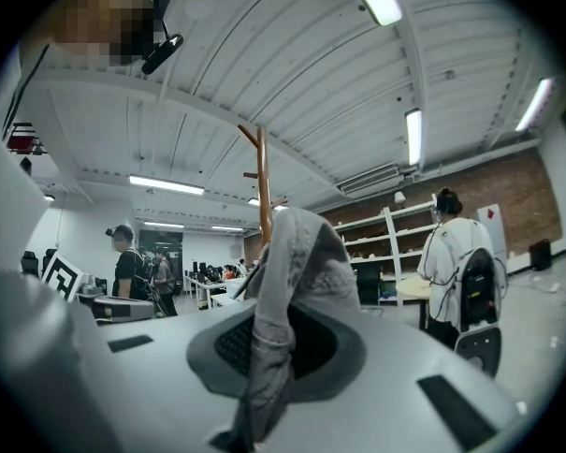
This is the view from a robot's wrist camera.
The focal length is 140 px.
line length pixel column 266, row 314 to pixel column 230, row 146 (feet): 7
farther from camera (pixel column 193, row 234 vs pixel column 270, row 214): pixel column 193, row 234
distance from pixel column 193, row 234 to the stand @ column 260, row 180 (feet): 17
